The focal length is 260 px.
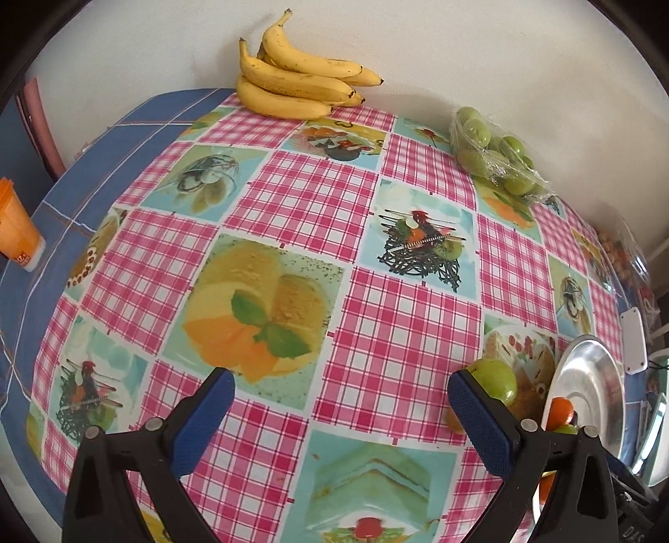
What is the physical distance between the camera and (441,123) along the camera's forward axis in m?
0.35

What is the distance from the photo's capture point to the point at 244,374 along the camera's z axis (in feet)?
0.55

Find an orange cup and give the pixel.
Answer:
[17,230]

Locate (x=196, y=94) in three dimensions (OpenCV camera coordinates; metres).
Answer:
(-0.295, -0.412, 0.346)

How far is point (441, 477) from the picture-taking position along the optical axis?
0.489 ft

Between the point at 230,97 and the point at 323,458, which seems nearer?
the point at 323,458

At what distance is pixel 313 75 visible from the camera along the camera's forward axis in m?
0.26

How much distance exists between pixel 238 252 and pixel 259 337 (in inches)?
3.04

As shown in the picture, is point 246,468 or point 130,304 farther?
point 130,304

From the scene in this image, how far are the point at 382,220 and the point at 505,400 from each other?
0.640 feet

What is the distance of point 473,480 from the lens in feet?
0.49

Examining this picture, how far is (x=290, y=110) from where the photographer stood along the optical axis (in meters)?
0.29

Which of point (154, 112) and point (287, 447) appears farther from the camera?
point (154, 112)

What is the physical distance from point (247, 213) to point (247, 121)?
0.20 metres

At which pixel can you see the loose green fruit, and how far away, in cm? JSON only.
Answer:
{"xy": [496, 378], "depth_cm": 15.4}

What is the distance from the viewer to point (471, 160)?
0.924 ft

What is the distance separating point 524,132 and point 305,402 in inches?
20.91

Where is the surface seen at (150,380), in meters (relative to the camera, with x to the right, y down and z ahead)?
(-0.144, 0.066, 0.149)

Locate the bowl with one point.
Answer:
(594, 376)

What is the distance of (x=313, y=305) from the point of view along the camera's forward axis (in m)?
0.20
